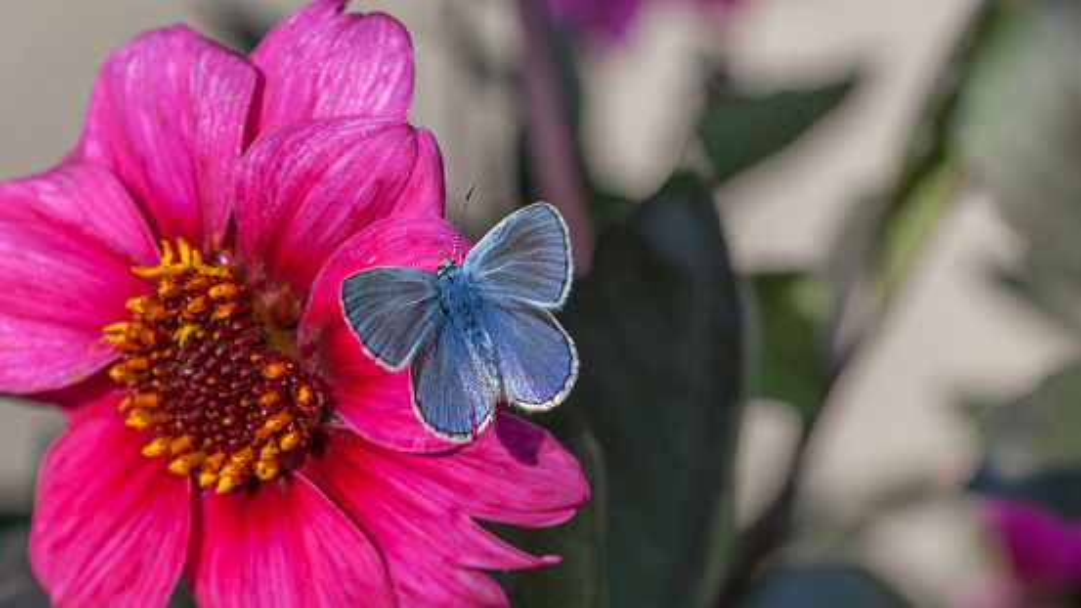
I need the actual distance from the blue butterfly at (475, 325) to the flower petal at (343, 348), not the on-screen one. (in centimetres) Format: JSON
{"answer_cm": 2}
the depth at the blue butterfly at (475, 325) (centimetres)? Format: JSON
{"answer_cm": 17}
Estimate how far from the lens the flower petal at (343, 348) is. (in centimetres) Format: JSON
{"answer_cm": 19}
